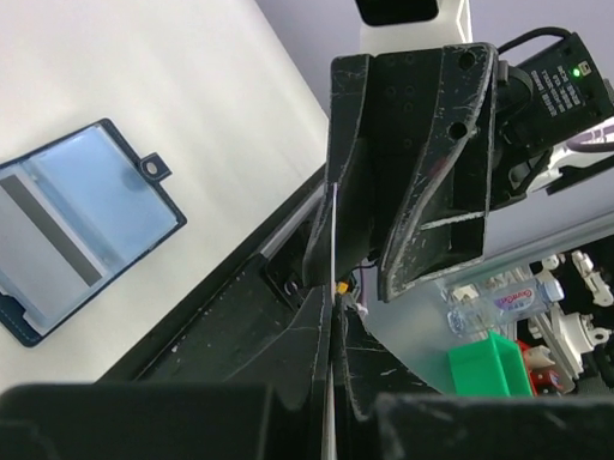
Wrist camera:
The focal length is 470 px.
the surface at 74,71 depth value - 38.9 cm.
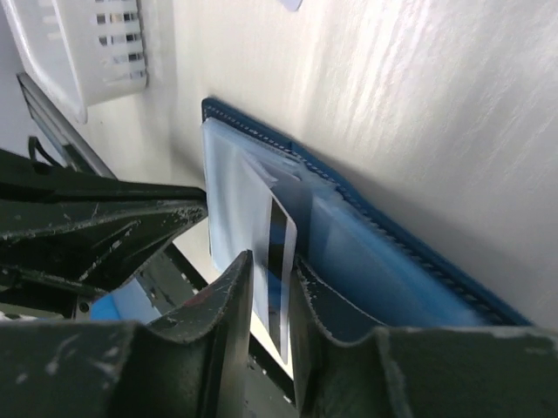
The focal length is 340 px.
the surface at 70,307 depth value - 18.7 cm.
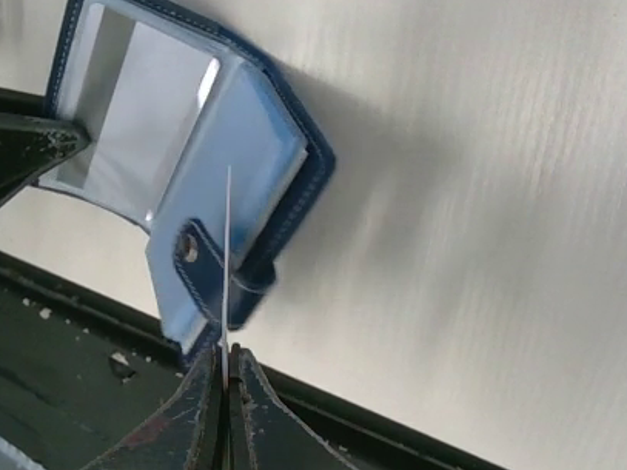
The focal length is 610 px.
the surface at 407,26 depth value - 21.0 cm.
